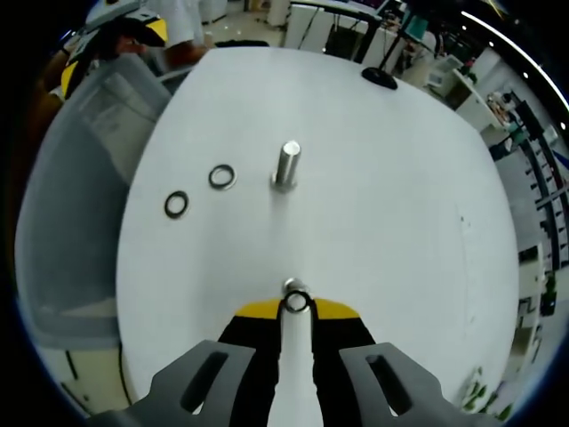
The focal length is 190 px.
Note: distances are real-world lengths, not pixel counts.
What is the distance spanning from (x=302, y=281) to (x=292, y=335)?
62 mm

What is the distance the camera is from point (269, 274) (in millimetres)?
191

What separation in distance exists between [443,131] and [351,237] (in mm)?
467

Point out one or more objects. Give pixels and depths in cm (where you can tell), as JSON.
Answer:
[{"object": "small upright steel bolt", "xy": [291, 285], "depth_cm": 18.5}, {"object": "small steel ring washer", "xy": [295, 303]}]

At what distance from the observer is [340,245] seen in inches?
8.37

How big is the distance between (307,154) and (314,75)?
23.8cm

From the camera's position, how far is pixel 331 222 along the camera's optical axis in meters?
0.220

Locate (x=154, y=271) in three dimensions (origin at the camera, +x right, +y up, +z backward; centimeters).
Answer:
(-15.8, -6.4, -16.9)

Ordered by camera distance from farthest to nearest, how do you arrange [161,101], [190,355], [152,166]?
[161,101] > [152,166] > [190,355]

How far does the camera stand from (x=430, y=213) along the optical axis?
25.3 cm

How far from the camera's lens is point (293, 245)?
20.5 centimetres

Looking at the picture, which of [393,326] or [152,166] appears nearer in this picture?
[393,326]

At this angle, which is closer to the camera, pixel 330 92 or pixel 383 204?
pixel 383 204

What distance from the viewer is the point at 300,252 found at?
0.667ft

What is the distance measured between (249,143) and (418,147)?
1.064ft

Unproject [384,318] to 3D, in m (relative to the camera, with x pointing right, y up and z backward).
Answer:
(0.117, -0.127, -0.190)

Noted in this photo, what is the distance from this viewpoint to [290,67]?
32.5 centimetres

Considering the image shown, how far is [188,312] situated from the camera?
163 millimetres
